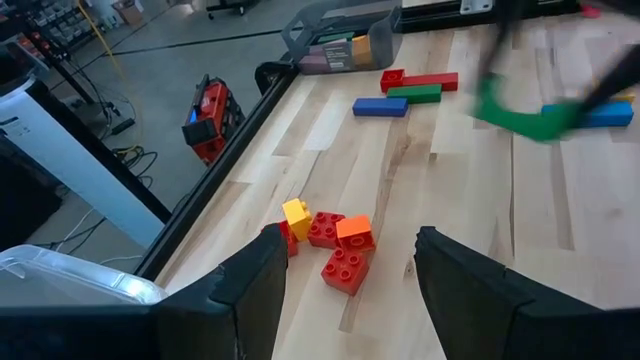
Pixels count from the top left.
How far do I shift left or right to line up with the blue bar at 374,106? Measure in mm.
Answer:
Right by 61 mm.
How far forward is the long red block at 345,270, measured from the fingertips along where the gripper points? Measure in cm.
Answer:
14.8 cm.
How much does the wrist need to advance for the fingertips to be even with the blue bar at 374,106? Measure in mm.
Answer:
369 mm.
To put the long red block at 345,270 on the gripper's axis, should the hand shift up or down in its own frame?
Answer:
Down.
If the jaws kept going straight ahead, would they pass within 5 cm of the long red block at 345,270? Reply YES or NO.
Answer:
NO.
